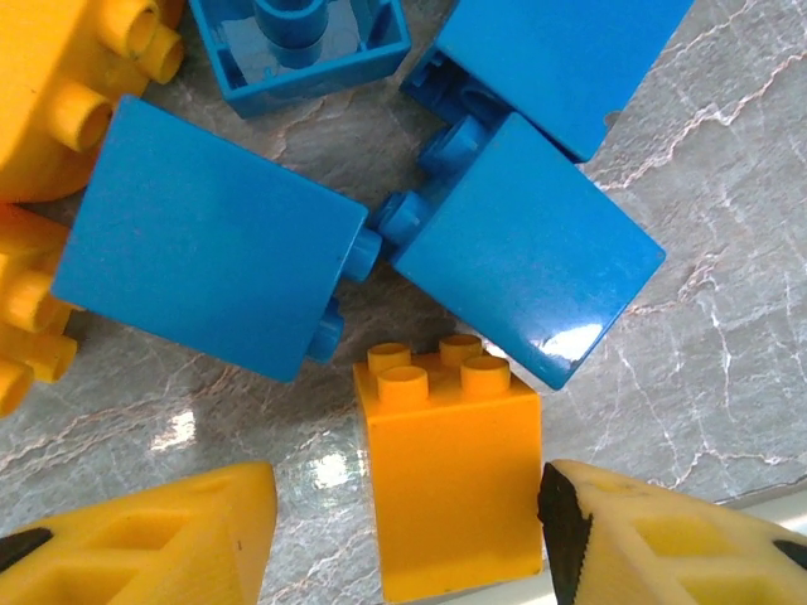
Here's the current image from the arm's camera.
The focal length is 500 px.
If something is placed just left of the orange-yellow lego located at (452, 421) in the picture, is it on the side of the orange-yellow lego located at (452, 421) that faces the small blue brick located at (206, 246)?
Yes
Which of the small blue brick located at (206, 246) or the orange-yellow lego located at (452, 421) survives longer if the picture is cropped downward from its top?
The orange-yellow lego
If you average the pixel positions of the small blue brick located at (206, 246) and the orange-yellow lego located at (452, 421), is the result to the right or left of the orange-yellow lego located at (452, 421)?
Left
